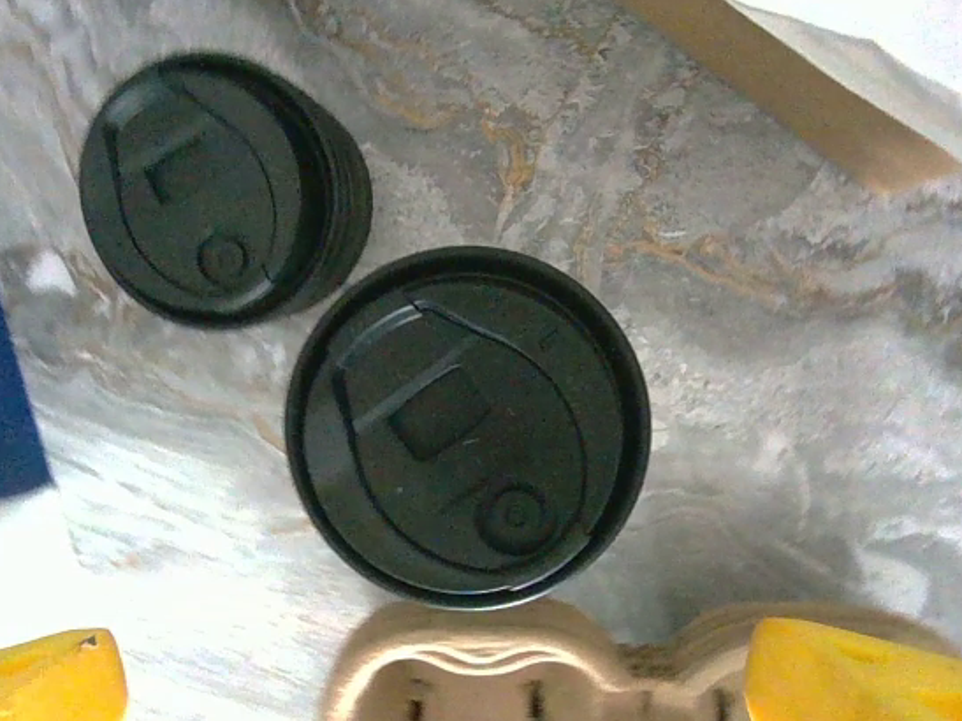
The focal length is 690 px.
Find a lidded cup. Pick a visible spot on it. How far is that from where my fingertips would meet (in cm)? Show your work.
Where the fingertips would meet: at (435, 658), depth: about 9.3 cm
Lidded cup: at (466, 424), depth: about 15.1 cm
Forward = object depth - fingertip depth = 15.1 - 9.3 = 5.8 cm
Right of the fingertips: about 0.7 cm
Down from the fingertips: about -3.0 cm
Straight-line distance = sqrt(forward^2 + right^2 + down^2) = sqrt(5.8^2 + 0.7^2 + (-3.0)^2) = 6.6 cm
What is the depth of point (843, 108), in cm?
21.1
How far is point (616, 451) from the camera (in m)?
0.150
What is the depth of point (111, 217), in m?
0.215
